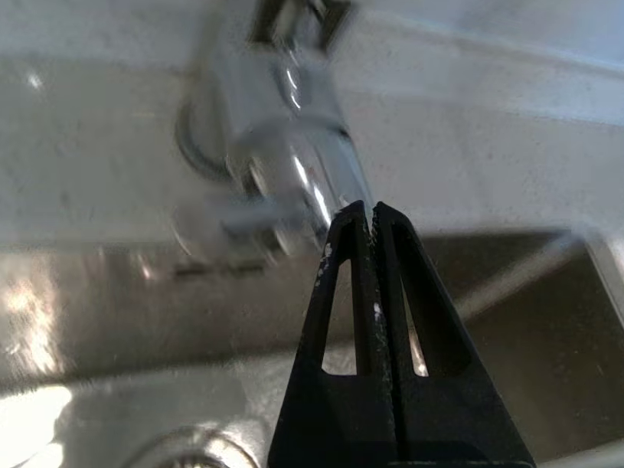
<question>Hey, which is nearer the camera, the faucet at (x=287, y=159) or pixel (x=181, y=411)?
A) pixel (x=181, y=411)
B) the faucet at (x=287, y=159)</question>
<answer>B) the faucet at (x=287, y=159)</answer>
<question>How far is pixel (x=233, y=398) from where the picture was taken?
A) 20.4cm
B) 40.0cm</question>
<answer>B) 40.0cm</answer>
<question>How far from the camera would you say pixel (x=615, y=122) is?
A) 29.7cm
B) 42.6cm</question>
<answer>B) 42.6cm</answer>
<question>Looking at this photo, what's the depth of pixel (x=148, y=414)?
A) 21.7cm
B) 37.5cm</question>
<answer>B) 37.5cm</answer>
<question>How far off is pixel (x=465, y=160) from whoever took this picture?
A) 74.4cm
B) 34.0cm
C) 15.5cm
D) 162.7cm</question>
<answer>B) 34.0cm</answer>
